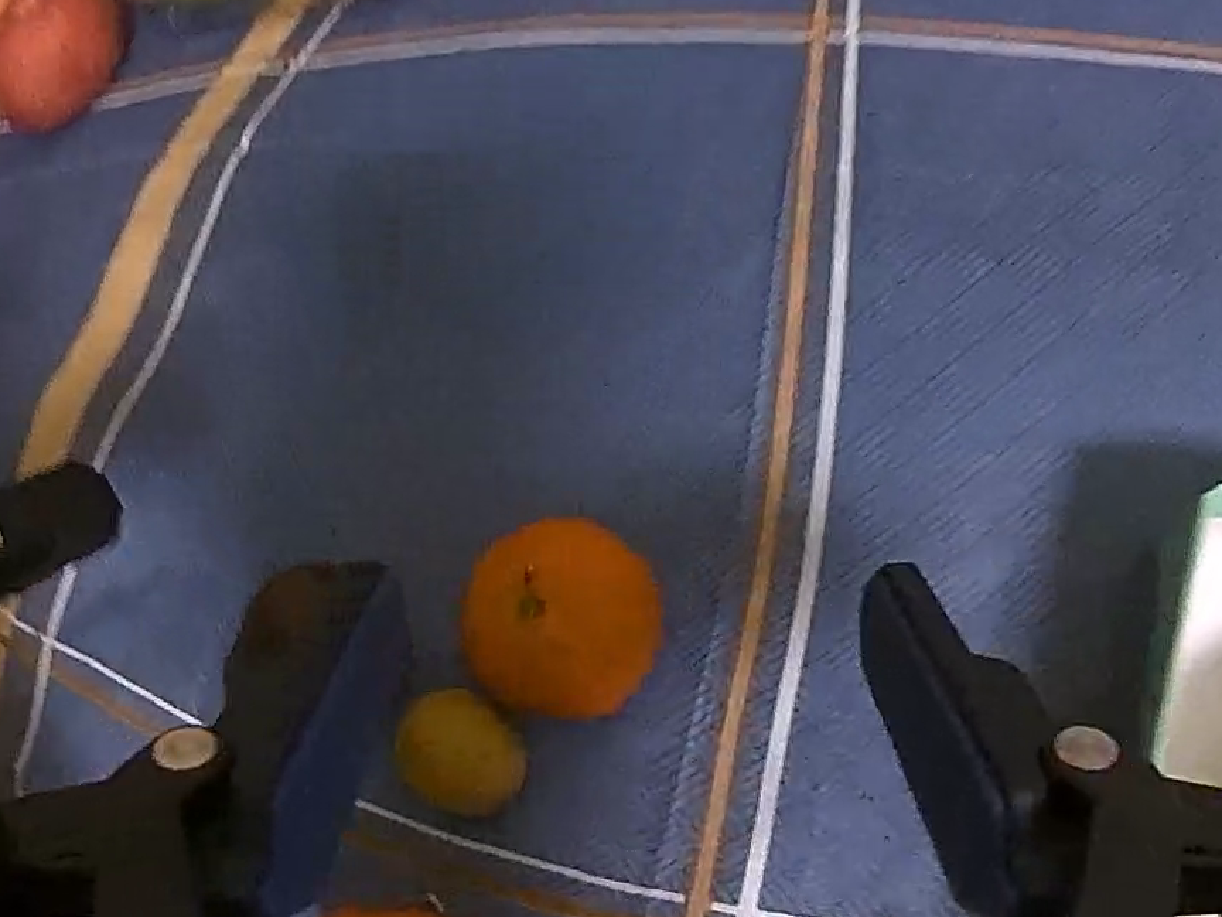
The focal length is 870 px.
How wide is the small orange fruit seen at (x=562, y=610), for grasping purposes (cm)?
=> 3.7 cm.
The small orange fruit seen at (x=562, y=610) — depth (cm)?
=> 14.9 cm.
